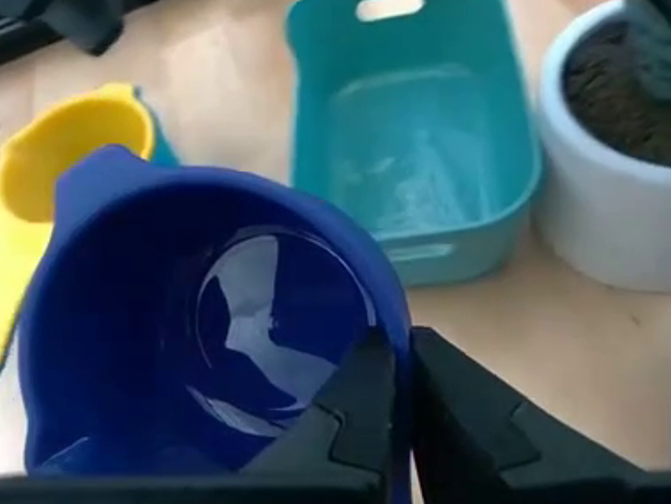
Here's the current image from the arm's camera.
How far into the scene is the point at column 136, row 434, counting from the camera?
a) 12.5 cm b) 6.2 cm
a
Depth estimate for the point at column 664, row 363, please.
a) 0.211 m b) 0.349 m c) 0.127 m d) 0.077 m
a
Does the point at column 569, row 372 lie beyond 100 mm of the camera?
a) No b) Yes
b
